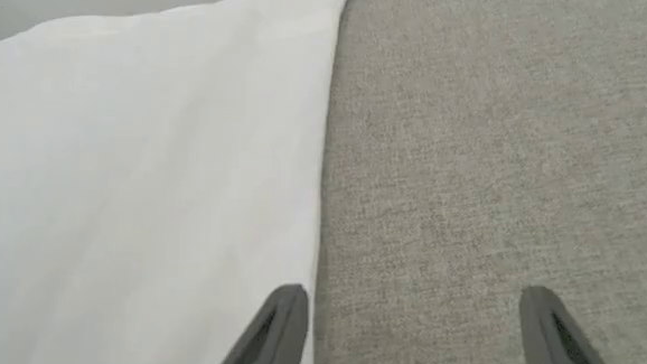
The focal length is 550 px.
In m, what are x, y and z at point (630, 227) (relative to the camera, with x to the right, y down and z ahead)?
(0.075, 0.011, 0.125)

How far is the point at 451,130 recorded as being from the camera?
170mm

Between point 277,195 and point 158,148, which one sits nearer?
point 277,195

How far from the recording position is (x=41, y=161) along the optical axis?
0.214 meters

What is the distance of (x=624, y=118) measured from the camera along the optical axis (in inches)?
6.12

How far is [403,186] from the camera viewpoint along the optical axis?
0.156 m

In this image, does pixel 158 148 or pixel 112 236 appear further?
pixel 158 148

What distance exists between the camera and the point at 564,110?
0.539 feet

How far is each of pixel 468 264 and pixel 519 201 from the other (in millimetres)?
25

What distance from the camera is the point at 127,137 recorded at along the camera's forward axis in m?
0.211

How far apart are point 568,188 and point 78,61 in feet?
0.764

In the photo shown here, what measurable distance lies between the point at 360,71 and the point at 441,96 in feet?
0.123

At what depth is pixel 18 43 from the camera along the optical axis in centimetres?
32.3

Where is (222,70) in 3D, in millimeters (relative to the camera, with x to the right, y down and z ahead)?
(-39, -44, 235)

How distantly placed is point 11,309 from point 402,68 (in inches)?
5.62

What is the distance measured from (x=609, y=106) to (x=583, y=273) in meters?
0.067

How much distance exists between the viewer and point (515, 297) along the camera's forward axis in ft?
0.394

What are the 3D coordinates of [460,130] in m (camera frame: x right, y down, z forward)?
(0.042, -0.016, 0.169)

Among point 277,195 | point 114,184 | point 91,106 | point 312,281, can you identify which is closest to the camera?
point 312,281

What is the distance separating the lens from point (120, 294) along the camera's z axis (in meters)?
0.153

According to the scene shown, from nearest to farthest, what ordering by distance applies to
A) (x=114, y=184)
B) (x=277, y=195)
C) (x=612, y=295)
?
(x=612, y=295)
(x=277, y=195)
(x=114, y=184)

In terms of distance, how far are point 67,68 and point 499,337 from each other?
239 mm

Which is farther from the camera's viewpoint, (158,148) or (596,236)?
(158,148)
